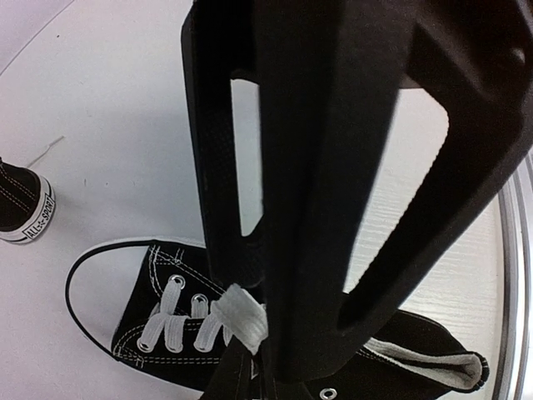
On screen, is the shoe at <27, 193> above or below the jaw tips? above
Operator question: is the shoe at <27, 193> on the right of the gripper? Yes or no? no
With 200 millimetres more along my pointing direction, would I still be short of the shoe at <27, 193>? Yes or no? no
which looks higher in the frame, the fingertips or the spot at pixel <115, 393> the fingertips
